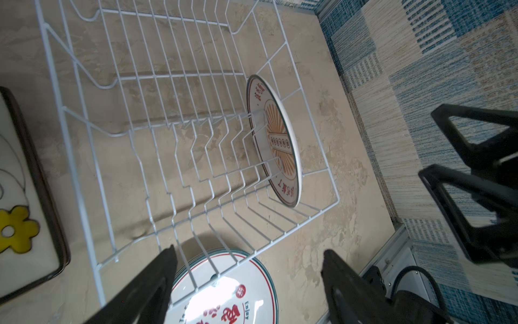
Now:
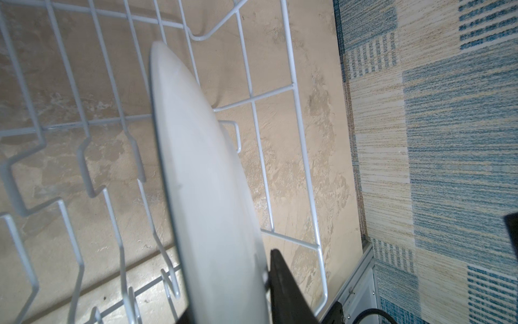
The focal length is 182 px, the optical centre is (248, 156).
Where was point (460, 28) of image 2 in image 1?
[417, 41]
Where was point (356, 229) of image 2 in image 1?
[382, 207]
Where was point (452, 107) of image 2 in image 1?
[431, 92]
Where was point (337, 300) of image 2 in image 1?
[373, 264]
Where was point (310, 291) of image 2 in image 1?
[344, 246]
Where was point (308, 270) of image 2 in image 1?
[339, 229]
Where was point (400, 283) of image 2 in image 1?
[441, 258]
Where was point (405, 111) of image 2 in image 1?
[398, 103]
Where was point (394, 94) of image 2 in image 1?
[386, 93]
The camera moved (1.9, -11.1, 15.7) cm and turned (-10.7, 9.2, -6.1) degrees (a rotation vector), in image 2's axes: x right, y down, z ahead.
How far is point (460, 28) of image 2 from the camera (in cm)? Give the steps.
Match in image 1: (417, 41)
Lens distortion: small, but non-square pixels can throw off triangulation
Depth ≈ 32.0 cm
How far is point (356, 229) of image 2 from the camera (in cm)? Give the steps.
Match in image 1: (382, 207)
Lens distortion: small
Without the rotation = (382, 207) rotated by (10.7, -9.2, 6.1) degrees = (334, 179)
Shift in y = 179 - 229 = -50 px
Pixels from centre = 179 - 156 = 23 px
Depth = (focal length · move down - pixels from centre · move ahead) / shift = (182 · (-11.1) - 23 · 15.7) / (-50) = (-2020.2 - 361.1) / (-50) = -2381.3 / (-50) = 47.6 cm
